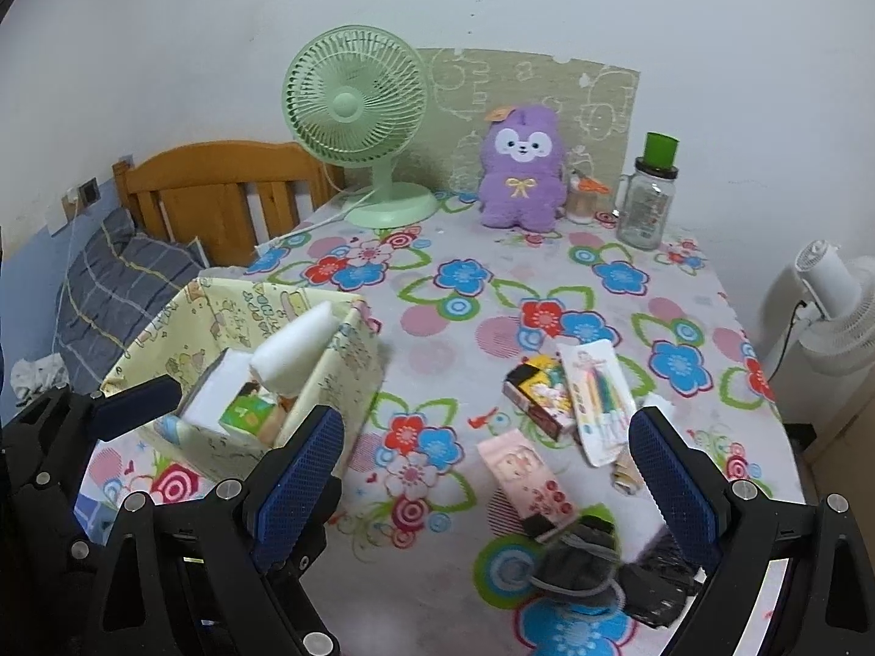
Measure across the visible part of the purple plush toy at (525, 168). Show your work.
True span ≈ 12.5 cm
Edges: (484, 168), (561, 168)
Span in pixels = 561 - 484 = 77 px
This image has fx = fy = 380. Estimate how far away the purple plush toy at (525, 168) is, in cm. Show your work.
Distance = focal length × true span / span in pixels = 380 × 12.5 / 77 = 61.7 cm
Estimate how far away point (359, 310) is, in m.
0.274
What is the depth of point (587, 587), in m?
0.176
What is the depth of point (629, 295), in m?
0.470
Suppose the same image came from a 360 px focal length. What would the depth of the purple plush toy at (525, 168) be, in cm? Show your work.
Distance = focal length × true span / span in pixels = 360 × 12.5 / 77 = 58.4 cm
